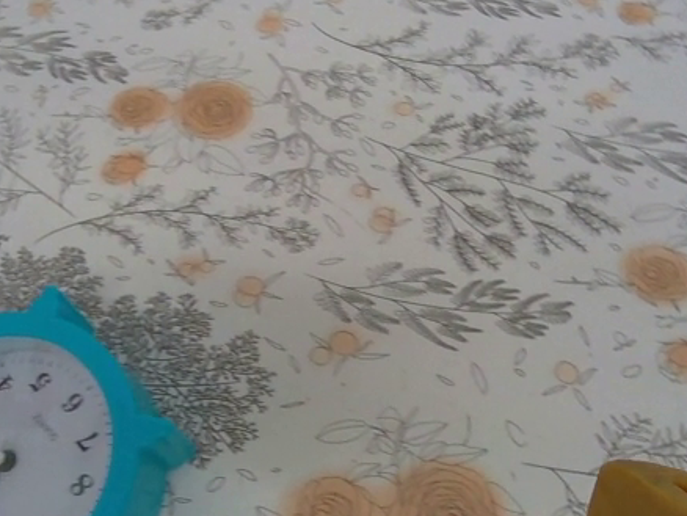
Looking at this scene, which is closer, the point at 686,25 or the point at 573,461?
the point at 573,461

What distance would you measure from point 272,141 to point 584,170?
15.0cm

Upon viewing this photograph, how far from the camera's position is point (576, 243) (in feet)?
0.941

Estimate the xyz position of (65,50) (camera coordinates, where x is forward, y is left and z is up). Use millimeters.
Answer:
(333, 157, 117)

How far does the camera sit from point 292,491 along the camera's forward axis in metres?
0.231

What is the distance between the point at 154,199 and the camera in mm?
289

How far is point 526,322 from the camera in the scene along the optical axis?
0.879 ft

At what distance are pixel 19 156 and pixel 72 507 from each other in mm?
184

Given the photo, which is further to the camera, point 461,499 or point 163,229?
point 163,229

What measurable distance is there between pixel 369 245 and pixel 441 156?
0.062 metres

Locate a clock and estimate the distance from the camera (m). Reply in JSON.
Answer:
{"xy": [3, 463], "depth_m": 0.201}

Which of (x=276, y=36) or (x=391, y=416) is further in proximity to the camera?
(x=276, y=36)

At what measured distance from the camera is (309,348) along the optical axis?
0.258 metres

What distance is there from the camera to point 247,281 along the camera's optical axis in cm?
27.1

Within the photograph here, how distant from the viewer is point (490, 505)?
23.3 cm

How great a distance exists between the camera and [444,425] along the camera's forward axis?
246 mm

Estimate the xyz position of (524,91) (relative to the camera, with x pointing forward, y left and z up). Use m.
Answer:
(0.328, -0.092, 0.085)

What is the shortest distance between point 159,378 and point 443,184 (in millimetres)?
158
